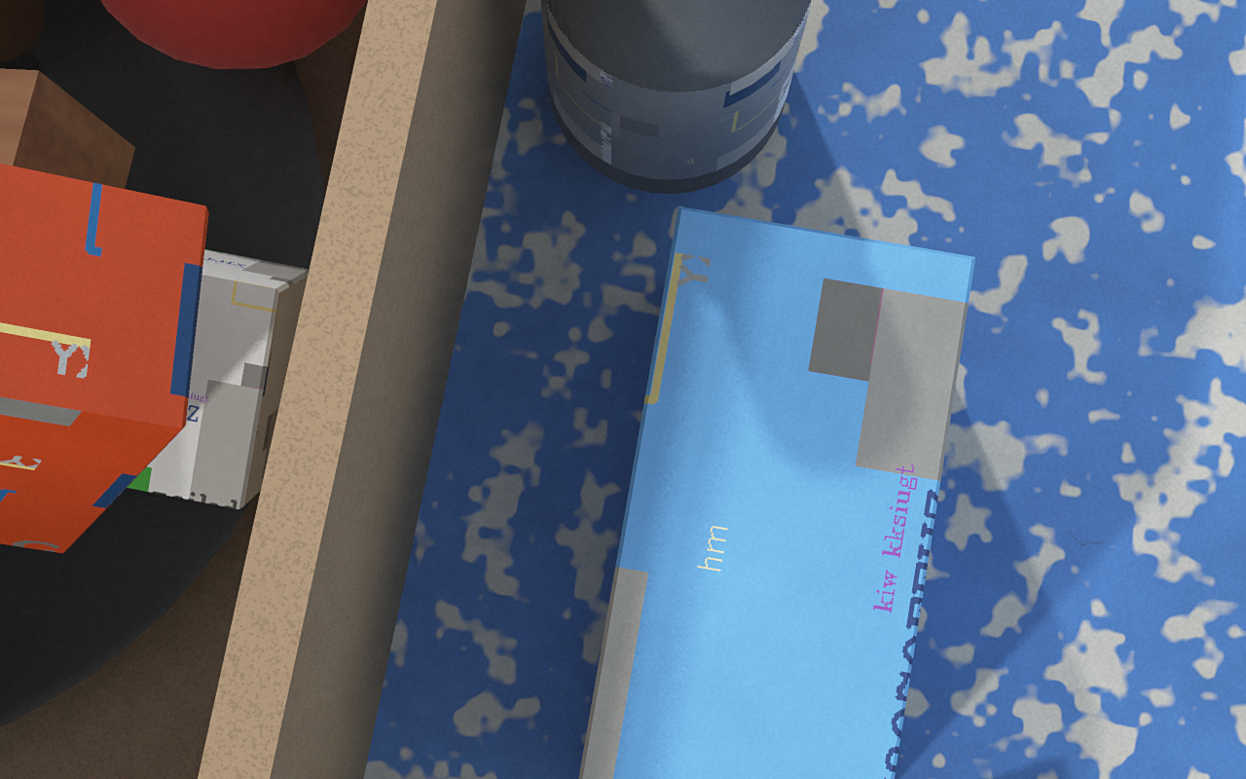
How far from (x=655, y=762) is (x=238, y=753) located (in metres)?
0.115

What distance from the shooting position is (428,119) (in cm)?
48.0

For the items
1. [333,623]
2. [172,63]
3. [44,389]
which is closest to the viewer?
[44,389]

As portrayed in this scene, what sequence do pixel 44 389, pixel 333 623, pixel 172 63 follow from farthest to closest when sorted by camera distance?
pixel 172 63 → pixel 333 623 → pixel 44 389

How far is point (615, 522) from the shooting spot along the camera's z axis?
614mm

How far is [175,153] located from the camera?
24.16 inches

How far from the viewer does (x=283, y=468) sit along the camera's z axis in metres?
0.444

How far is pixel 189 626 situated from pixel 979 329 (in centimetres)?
19.8

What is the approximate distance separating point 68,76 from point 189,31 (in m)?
0.080

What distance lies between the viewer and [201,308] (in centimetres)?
54.5

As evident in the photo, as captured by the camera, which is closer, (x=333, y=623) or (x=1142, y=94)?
(x=333, y=623)

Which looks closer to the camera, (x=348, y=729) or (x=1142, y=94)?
(x=348, y=729)

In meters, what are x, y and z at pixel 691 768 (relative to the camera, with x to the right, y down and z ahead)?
(0.014, 0.076, 0.526)

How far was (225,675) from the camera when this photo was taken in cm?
43.9

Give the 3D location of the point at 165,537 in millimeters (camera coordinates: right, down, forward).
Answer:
(-103, 33, 590)

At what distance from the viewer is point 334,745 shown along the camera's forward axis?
52.7 centimetres

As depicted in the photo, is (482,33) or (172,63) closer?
(482,33)

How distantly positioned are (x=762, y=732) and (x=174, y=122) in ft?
0.676

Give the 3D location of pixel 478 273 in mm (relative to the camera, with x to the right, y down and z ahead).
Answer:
(-34, -28, 623)

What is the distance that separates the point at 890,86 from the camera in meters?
0.631

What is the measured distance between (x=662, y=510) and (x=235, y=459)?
9.1 centimetres

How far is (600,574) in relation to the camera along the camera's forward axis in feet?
2.009

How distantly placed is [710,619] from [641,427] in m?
0.042
